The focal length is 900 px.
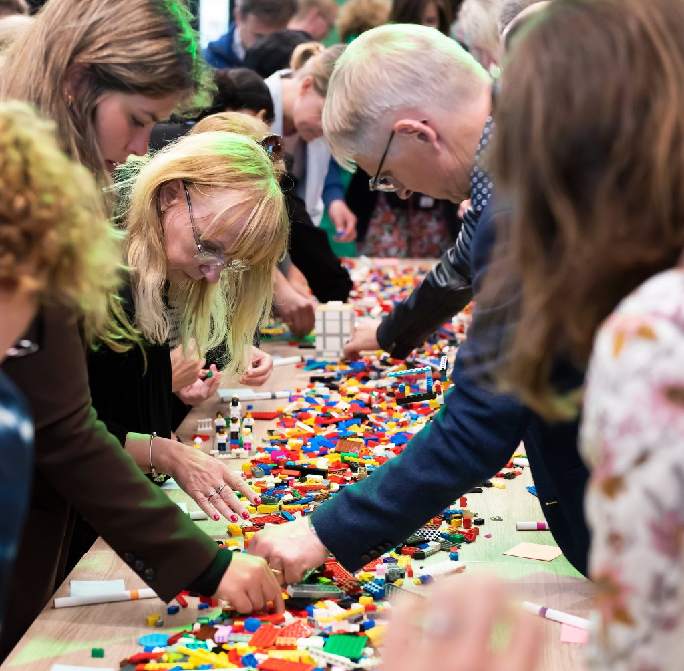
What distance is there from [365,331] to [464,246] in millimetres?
608

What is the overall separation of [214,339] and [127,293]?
355 mm

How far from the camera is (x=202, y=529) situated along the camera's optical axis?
187cm

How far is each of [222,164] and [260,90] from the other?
1.57m

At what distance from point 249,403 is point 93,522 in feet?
4.23

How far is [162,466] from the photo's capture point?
79.7 inches

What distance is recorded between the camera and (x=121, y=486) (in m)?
1.47

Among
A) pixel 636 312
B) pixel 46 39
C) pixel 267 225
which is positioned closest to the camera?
pixel 636 312

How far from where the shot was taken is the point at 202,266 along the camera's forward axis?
7.23ft

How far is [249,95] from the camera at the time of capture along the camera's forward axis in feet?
11.8

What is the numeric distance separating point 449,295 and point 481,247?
1.30 metres

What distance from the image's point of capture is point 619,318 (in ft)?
2.67

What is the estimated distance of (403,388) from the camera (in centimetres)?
275

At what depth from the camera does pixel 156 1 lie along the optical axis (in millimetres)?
1792

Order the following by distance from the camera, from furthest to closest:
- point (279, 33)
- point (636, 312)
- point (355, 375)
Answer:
point (279, 33)
point (355, 375)
point (636, 312)

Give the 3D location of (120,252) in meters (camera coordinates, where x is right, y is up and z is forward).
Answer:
(-0.46, 0.17, 1.86)

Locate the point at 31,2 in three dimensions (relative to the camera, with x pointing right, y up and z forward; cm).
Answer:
(-156, 167, 450)

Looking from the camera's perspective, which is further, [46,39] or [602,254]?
[46,39]

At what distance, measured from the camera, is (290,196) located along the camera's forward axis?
353 centimetres

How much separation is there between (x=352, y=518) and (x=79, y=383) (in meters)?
0.53

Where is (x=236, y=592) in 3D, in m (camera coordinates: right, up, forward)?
(-0.18, -0.43, 1.51)

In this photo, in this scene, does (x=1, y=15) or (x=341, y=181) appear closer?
(x=1, y=15)
